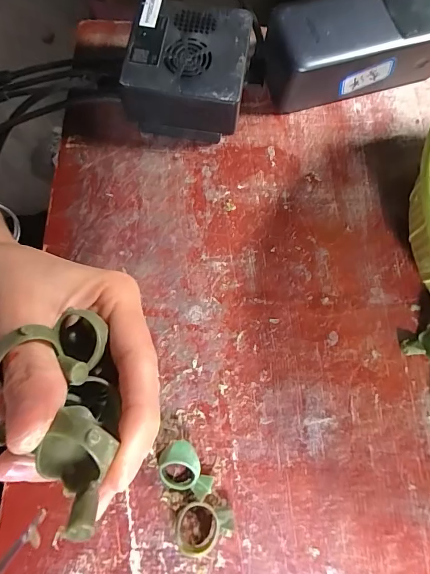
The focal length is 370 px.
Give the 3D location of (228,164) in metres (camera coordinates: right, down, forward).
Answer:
(0.010, -0.089, 0.256)

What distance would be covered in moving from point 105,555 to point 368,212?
0.851ft

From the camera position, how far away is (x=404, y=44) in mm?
223

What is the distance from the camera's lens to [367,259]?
0.25 m

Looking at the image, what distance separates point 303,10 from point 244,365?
0.23m

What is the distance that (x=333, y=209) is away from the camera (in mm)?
255

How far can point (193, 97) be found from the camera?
0.21 m

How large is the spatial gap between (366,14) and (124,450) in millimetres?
275

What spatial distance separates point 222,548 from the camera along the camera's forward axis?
8.86 inches

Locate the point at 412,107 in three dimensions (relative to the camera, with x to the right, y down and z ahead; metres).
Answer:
(0.149, -0.137, 0.268)

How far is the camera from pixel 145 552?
22.3cm

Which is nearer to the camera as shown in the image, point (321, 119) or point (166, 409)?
point (166, 409)

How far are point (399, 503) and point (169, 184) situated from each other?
0.775ft

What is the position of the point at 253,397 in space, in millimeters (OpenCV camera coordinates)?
(23, 64, 236)

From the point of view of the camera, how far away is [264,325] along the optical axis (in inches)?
9.52

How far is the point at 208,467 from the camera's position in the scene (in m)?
0.23

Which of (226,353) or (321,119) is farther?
(321,119)

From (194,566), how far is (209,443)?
5.9 cm

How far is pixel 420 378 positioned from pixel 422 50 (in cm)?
21.3

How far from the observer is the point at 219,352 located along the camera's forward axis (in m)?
0.24
